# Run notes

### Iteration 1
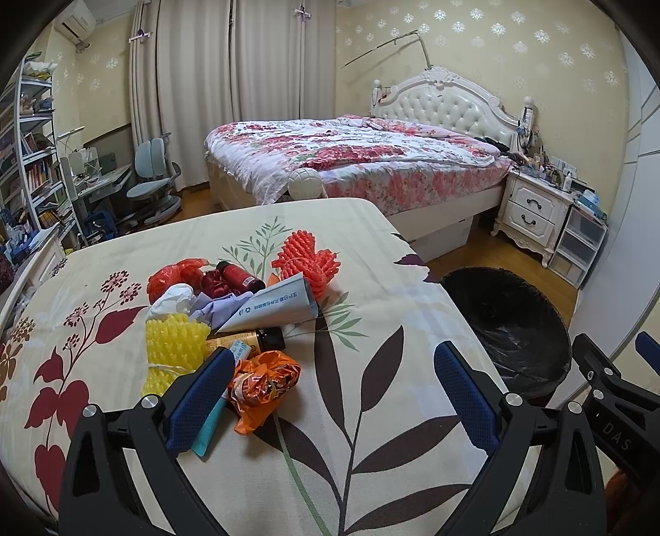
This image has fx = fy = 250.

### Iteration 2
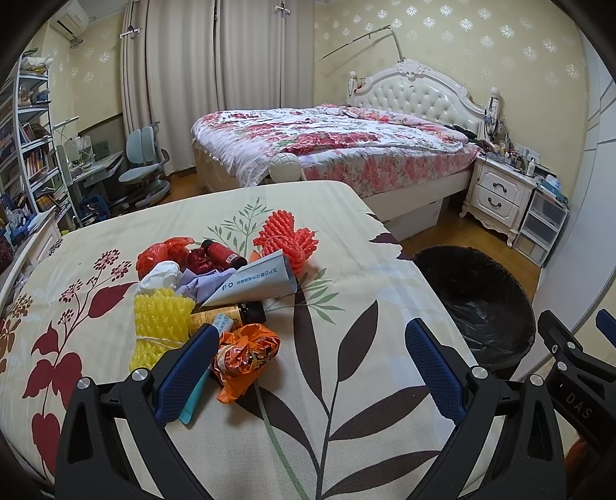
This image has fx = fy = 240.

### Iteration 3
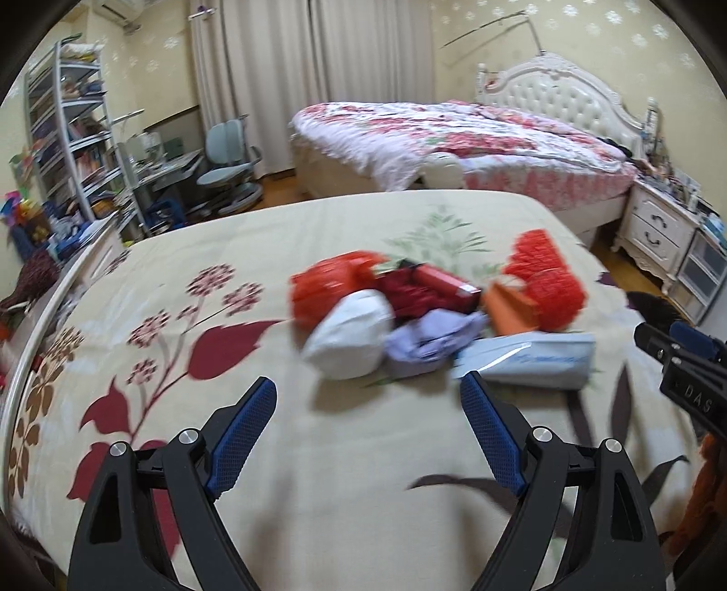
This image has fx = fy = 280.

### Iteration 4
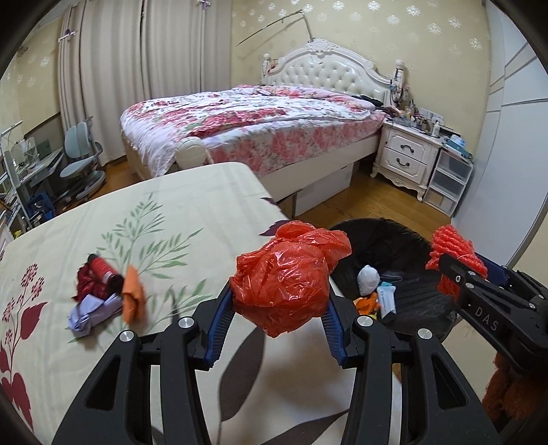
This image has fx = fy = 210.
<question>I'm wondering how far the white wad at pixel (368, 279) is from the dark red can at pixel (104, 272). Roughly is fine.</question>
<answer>418 mm</answer>
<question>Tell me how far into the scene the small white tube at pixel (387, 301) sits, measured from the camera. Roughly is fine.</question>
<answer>325 mm</answer>
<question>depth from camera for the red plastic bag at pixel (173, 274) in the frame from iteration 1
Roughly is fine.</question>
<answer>227 mm</answer>
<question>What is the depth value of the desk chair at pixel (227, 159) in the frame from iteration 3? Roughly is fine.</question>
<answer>1963 mm</answer>
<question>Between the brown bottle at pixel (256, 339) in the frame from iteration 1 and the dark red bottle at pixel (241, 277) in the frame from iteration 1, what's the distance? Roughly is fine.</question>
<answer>83 mm</answer>
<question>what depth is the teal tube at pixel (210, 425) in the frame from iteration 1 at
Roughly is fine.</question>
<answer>140 mm</answer>
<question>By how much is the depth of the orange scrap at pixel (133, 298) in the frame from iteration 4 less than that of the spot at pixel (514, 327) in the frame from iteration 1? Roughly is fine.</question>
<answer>266 mm</answer>
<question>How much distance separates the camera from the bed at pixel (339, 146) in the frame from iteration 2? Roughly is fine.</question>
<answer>782 mm</answer>
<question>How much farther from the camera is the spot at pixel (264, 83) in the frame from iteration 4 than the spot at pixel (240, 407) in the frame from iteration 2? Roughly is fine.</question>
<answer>2308 mm</answer>
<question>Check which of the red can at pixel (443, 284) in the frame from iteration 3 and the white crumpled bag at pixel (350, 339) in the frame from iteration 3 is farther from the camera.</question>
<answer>the red can</answer>
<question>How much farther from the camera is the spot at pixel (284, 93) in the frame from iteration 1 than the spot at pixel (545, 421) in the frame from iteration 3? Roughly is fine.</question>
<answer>2262 mm</answer>
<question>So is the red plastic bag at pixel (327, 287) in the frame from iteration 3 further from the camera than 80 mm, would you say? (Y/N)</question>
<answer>Y</answer>
